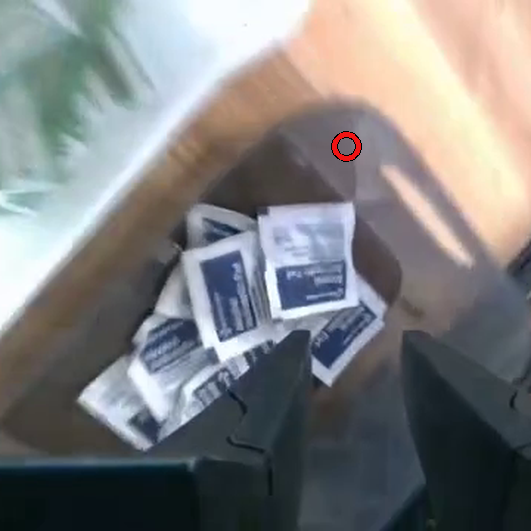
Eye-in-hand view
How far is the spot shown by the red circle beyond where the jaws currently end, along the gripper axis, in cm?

about 12.4 centimeters

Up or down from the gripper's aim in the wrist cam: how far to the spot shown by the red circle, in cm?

up: 3.0 centimeters

